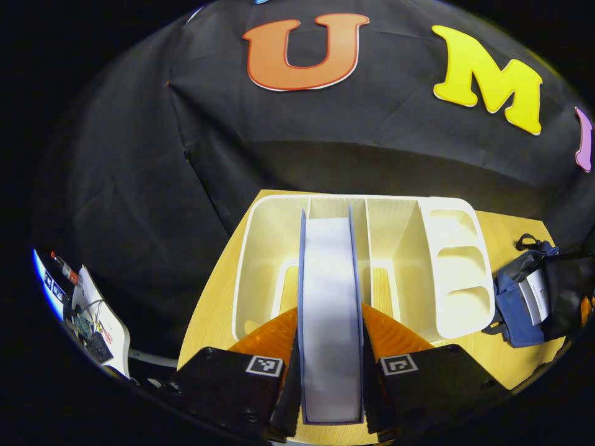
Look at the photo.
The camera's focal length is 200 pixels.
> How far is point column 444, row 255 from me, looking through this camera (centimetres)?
The distance between the lens and point column 444, row 255 is 21.0 cm.
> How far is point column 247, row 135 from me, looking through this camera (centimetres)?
The distance between the lens and point column 247, row 135 is 48.4 cm.
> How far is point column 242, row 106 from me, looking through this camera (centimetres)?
The distance between the lens and point column 242, row 106 is 41.8 cm.
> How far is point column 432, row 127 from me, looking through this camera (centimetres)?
The distance between the lens and point column 432, row 127 is 32.3 cm.
